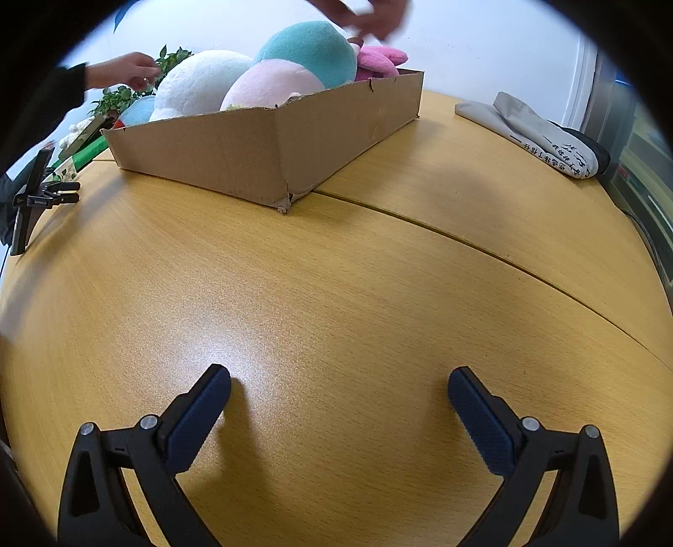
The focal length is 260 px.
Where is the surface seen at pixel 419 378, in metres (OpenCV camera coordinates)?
(0.040, 0.043, 0.119)

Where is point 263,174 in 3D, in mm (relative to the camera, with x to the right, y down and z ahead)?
(-56, -87, 174)

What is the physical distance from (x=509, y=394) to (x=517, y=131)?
1.743 ft

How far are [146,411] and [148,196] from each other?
9.83 inches

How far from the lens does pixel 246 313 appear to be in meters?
0.141

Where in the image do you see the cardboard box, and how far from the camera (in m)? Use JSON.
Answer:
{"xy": [269, 143], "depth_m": 0.148}

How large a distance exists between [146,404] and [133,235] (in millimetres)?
170

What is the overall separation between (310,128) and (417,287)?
0.443ft

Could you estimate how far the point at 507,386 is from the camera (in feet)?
0.368

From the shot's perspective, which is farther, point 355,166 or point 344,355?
point 355,166

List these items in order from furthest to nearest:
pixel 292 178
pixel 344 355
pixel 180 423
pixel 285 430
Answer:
pixel 292 178 > pixel 344 355 > pixel 285 430 > pixel 180 423

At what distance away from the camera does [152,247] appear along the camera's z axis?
0.580 feet

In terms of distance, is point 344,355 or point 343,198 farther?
point 343,198

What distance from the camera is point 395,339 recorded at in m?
0.132

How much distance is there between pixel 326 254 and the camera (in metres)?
0.167

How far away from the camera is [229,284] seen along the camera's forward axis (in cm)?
15.3

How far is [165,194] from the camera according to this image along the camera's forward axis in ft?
0.748

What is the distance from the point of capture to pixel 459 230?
183mm
